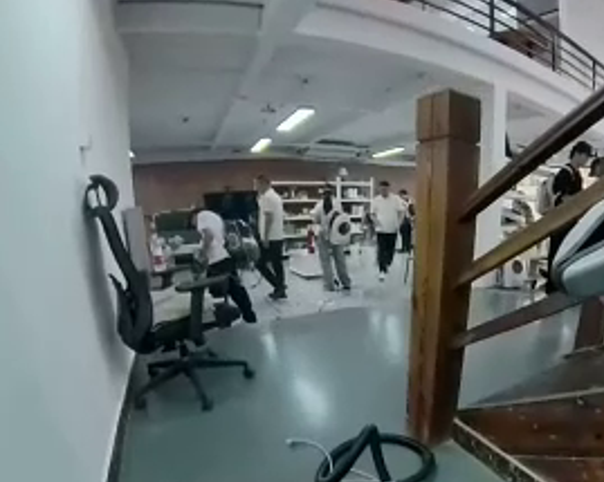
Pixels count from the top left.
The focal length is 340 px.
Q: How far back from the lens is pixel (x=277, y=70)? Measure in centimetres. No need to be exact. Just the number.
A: 389
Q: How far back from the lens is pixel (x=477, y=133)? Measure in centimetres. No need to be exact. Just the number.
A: 100
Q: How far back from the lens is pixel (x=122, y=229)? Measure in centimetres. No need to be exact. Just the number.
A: 249
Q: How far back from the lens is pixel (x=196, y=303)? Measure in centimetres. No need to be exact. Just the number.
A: 154
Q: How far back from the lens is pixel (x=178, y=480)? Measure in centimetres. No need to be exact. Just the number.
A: 103
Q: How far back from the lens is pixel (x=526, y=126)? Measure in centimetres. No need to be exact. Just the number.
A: 435
